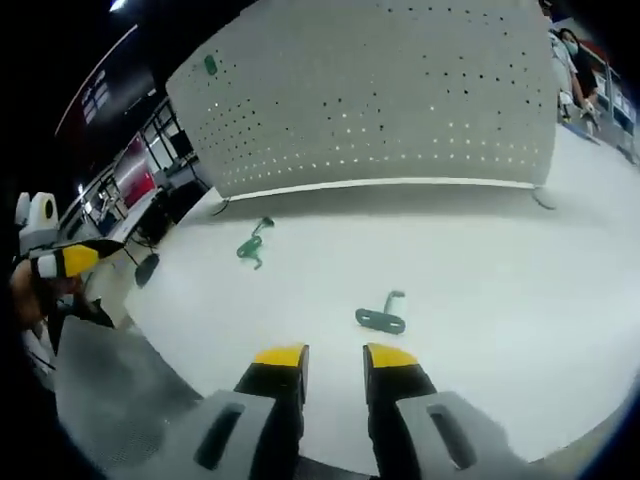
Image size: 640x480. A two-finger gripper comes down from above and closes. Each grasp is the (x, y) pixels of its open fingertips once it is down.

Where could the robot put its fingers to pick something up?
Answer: [[232, 260], [269, 237]]

